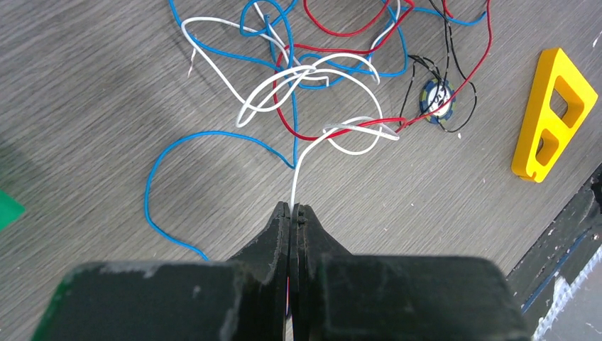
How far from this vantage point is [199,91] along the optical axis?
0.631 ft

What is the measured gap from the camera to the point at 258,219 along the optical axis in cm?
22.1

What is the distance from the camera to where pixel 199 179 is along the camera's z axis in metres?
0.20

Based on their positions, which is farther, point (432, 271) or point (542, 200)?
point (542, 200)

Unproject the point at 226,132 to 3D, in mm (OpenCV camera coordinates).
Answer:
(-49, -25, 201)

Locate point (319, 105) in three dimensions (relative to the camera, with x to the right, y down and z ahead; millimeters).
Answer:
(13, -48, 226)

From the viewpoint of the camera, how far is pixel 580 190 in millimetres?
388

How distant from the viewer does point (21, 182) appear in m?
0.16

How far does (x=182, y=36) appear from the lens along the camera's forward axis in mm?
184

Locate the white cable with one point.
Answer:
(297,171)

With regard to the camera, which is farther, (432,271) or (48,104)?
(48,104)

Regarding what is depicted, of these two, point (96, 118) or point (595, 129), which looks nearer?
point (96, 118)

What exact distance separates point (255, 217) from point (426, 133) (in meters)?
0.17

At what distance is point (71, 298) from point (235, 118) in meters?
0.18

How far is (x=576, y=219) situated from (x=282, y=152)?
1.368 feet

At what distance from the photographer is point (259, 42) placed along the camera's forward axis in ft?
0.66

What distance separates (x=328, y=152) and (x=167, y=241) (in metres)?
0.13

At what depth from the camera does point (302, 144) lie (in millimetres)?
226
